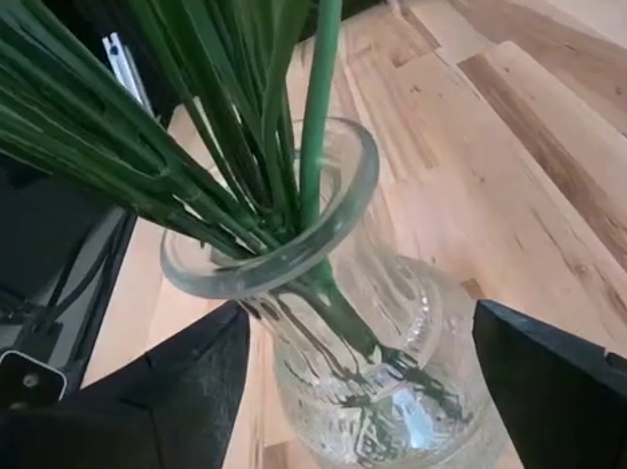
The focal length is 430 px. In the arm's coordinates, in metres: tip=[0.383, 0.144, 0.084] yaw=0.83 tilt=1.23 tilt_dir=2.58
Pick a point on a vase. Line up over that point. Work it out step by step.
Vase: pixel (397, 413)
Going straight down, the gripper lands at: (458, 436)
Error right in the picture ~ -0.015 m
Error up in the picture ~ 0.004 m
Picture right, in the arm's axes = (cos(yaw), sin(yaw)) = (cos(0.83), sin(0.83)) = (0.675, 0.738)
Picture up, in the arm's axes = (-sin(yaw), cos(yaw)) = (-0.738, 0.675)
Move = error right * picture right + error up * picture up = -0.015 * (0.675, 0.738) + 0.004 * (-0.738, 0.675) = (-0.013, -0.008) m
Target = tip + move = (0.383, 0.144) + (-0.013, -0.008) = (0.370, 0.136) m
Distance to move = sqrt((-0.013)**2 + (-0.008)**2) = 0.015 m
Already lined up (within 0.02 m)? 0.015 < 0.02, so yes
